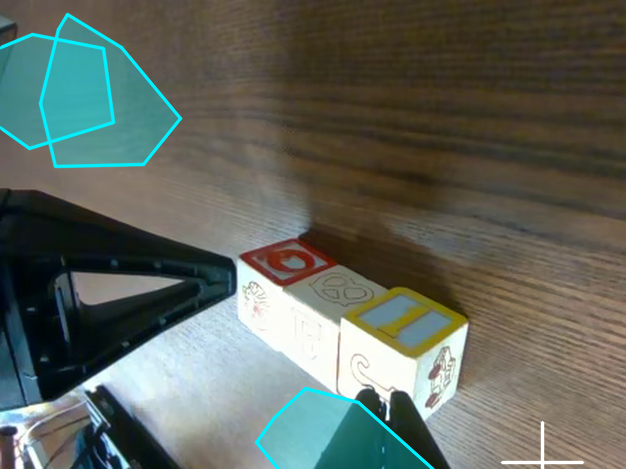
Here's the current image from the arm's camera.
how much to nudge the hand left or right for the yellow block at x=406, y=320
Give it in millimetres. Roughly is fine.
right by 8 mm
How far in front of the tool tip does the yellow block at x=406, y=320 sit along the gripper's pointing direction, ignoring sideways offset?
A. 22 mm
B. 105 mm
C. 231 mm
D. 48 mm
D
